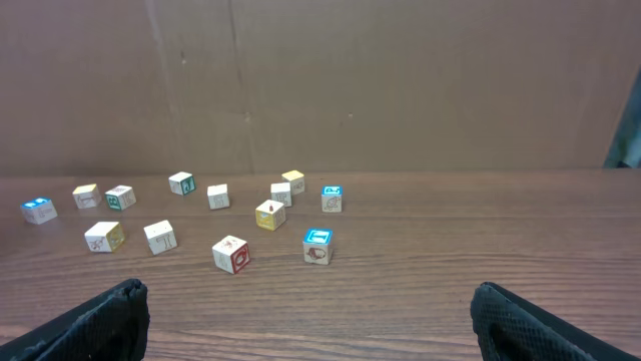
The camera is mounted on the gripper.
If one arm comes in from the left edge of the photo and another from the right, which arm is nearer to the pale cube located at [158, 232], left or right? -> Left
Held up as a printed transparency and seen from its reverse side, which side of the bee cube located at [316, 242] would the pale cube located at [158, 232] be on, right or left? -> Right
